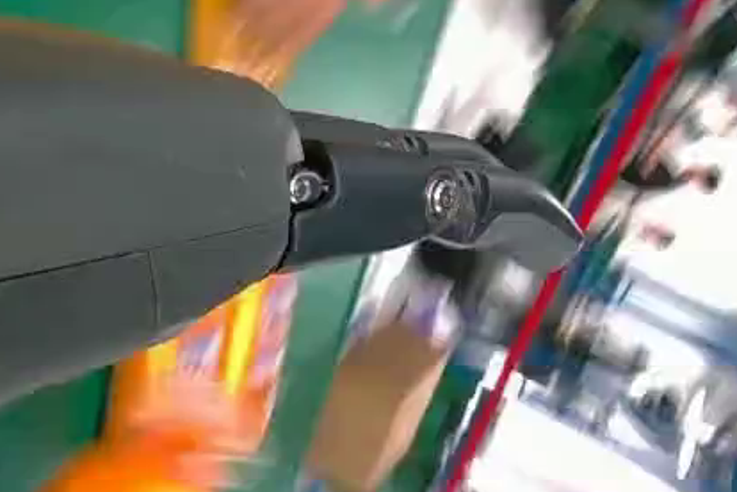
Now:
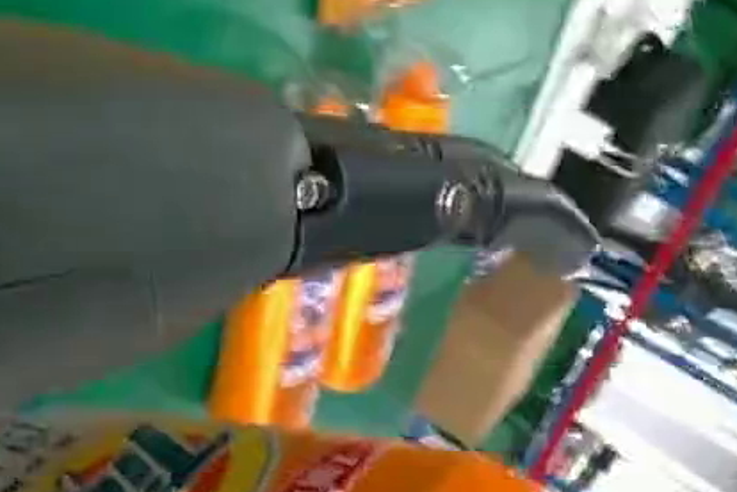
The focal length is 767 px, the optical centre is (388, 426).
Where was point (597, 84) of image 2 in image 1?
hidden
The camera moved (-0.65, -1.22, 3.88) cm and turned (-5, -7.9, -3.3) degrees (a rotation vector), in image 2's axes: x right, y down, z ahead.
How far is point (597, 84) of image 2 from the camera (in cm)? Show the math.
In image 1: hidden, so can't triangulate
Depth ≈ 94.3 cm
